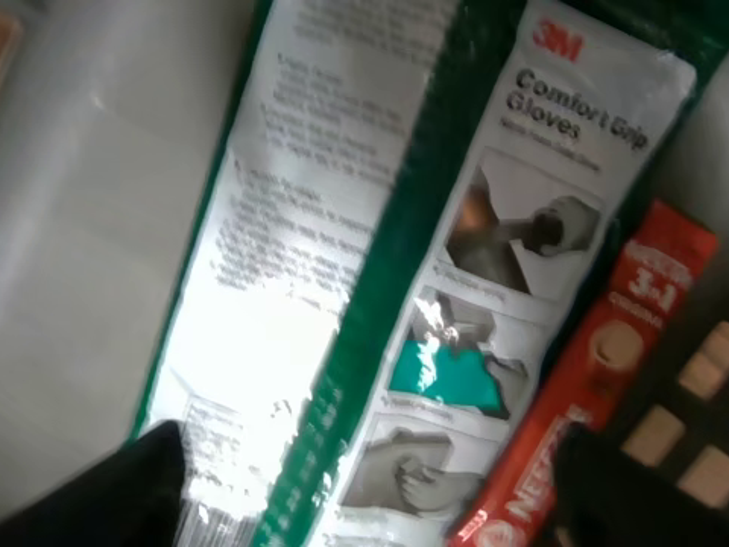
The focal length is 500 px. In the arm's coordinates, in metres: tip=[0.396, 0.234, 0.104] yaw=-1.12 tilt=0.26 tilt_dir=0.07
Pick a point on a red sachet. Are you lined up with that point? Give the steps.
Red sachet: pixel (591, 382)
Going straight down, the gripper lands at: (342, 324)
Gap right in the picture ≈ 0.091 m
Gap up in the picture ≈ -0.023 m
Picture right, in the arm's axes = (cos(yaw), sin(yaw)) = (cos(-1.12), sin(-1.12)) = (0.436, -0.900)
Picture up, in the arm's axes = (-sin(yaw), cos(yaw)) = (0.900, 0.436)
Move = gap right × picture right + gap up × picture up = 0.091 × (0.436, -0.900) + (-0.023) × (0.900, 0.436) = (0.019, -0.092) m
Target = tip + move = (0.396, 0.234) + (0.019, -0.092) = (0.415, 0.142) m
Distance to move = √(0.019² + (-0.092)²) = 0.094 m
Lined up (within 0.02 m)? 0.094 ≥ 0.02, so no
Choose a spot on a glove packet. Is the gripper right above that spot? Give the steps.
Glove packet: pixel (485, 289)
Going straight down, the gripper lands at: (342, 324)
Gap right in the picture ≈ 0.049 m
Gap up in the picture ≈ 0.012 m
Picture right, in the arm's axes = (cos(yaw), sin(yaw)) = (cos(-1.12), sin(-1.12)) = (0.436, -0.900)
Picture up, in the arm's axes = (-sin(yaw), cos(yaw)) = (0.900, 0.436)
Move = gap right × picture right + gap up × picture up = 0.049 × (0.436, -0.900) + 0.012 × (0.900, 0.436) = (0.032, -0.039) m
Target = tip + move = (0.396, 0.234) + (0.032, -0.039) = (0.428, 0.195) m
Distance to move = √(0.032² + (-0.039)²) = 0.050 m
Lined up (within 0.02 m)? 0.050 ≥ 0.02, so no
